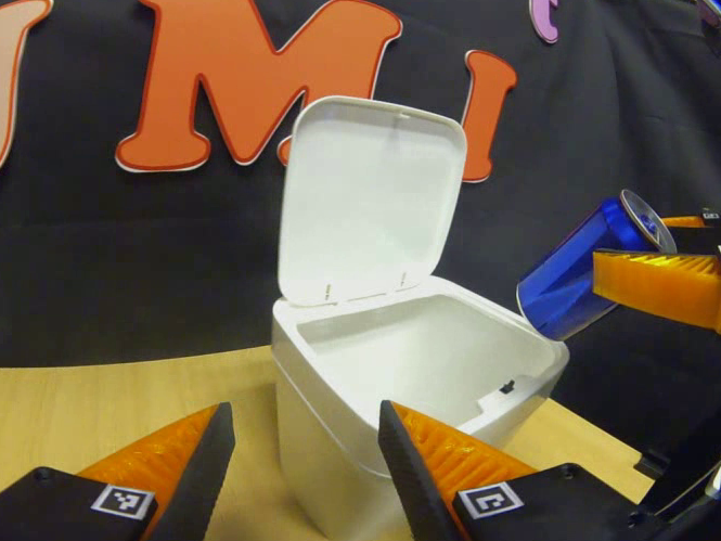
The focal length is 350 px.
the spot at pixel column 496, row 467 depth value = 0.092 m
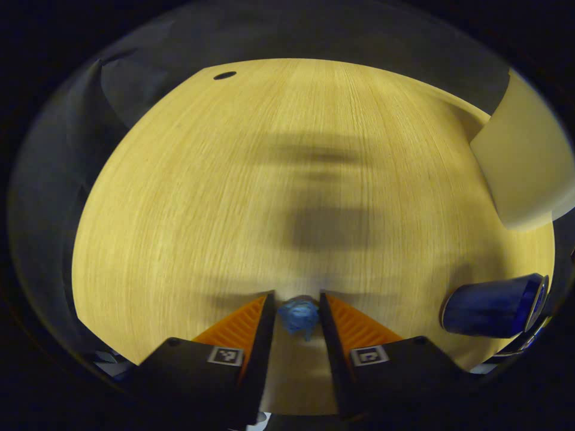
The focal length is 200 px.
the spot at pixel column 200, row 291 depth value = 0.156 m
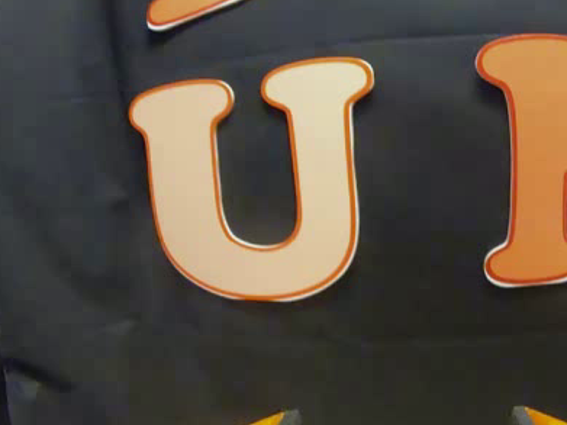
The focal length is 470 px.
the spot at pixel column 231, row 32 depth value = 0.544 m
